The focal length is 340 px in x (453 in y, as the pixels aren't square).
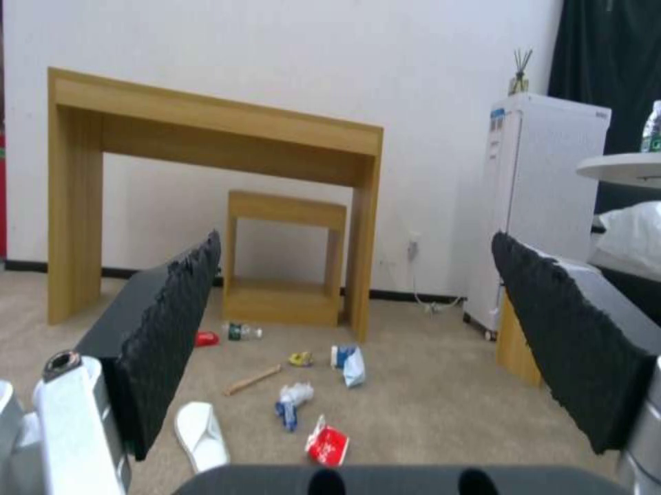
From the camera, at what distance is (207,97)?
1.38 meters

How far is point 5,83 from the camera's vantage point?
1751 mm

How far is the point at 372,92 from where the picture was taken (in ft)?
6.94

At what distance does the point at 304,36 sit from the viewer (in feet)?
6.58

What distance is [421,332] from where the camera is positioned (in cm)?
181.6

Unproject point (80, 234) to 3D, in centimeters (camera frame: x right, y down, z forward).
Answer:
(-112.7, -3.8, 147.8)

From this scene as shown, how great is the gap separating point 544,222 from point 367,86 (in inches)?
46.47

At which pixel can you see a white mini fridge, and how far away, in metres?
[544, 200], 1.756 metres

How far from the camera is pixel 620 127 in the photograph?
249.0cm

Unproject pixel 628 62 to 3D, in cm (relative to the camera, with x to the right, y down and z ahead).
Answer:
(219.0, -101.8, 245.4)

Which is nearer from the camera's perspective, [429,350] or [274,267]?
[429,350]

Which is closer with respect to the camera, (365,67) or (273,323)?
(273,323)

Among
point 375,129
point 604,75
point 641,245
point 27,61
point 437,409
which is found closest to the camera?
point 437,409

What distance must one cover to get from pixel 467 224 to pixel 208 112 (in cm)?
177.7

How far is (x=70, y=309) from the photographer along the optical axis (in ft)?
4.70

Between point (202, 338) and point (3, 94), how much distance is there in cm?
156.6

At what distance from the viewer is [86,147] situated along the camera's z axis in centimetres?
148.0

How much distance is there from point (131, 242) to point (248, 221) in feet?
2.24
